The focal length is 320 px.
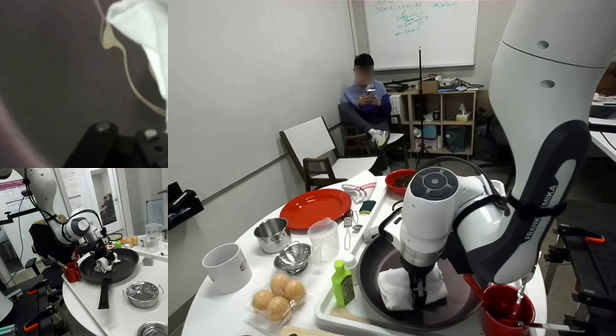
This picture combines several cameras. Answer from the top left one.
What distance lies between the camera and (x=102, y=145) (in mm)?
119

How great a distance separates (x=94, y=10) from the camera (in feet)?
0.520

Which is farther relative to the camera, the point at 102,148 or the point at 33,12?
the point at 33,12

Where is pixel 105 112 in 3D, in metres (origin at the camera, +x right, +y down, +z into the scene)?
(0.012, 0.016, 0.182)

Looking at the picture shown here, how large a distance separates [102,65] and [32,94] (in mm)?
52

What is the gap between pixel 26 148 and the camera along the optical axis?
0.731 ft

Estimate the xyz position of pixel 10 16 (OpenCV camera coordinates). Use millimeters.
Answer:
(-38, -36, 183)

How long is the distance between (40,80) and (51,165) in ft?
0.201

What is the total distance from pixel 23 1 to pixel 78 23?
0.031 meters

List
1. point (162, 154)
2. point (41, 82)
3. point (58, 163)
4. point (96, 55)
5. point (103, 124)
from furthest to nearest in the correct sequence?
1. point (58, 163)
2. point (41, 82)
3. point (96, 55)
4. point (103, 124)
5. point (162, 154)

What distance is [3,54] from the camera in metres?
0.197

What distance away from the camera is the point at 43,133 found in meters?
0.211

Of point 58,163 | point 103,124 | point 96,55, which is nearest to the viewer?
point 103,124

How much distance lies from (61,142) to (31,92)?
0.116 ft

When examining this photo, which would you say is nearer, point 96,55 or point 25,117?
point 96,55

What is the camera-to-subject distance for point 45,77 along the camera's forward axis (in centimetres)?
19.1

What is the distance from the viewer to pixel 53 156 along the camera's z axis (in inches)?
8.50

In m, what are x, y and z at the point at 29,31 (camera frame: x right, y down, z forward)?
(-0.028, -0.028, 0.182)

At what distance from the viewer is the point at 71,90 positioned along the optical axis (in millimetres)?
186

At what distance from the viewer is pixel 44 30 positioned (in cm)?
17.7

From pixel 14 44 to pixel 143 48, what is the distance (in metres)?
0.075
